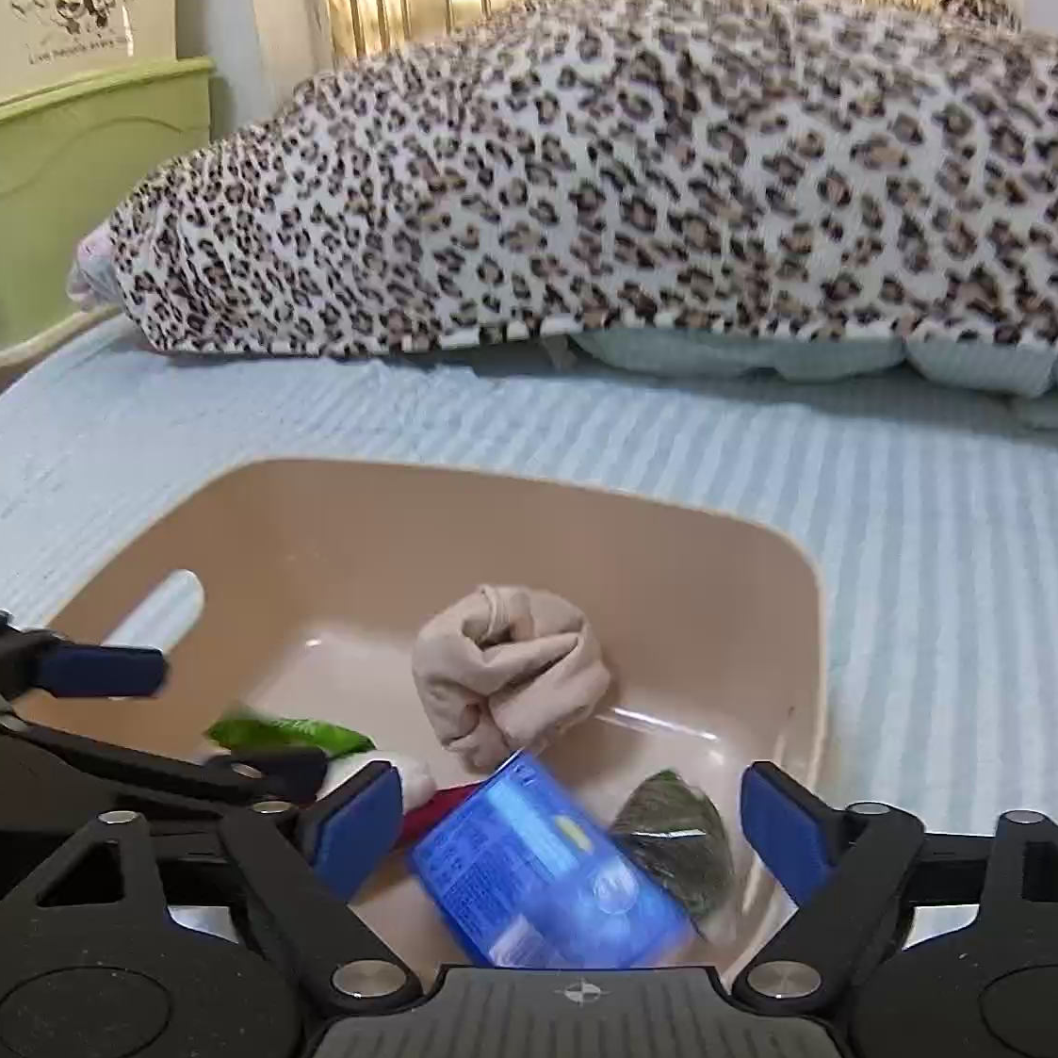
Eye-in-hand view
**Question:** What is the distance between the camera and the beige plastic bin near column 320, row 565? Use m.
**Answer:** 0.363 metres

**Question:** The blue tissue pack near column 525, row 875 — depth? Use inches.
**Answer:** 9.3 inches

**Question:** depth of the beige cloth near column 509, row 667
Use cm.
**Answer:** 27.3 centimetres

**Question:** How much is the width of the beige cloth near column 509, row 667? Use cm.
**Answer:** 8.0 centimetres

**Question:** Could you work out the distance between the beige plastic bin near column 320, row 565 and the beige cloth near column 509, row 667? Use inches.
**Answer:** 6.0 inches

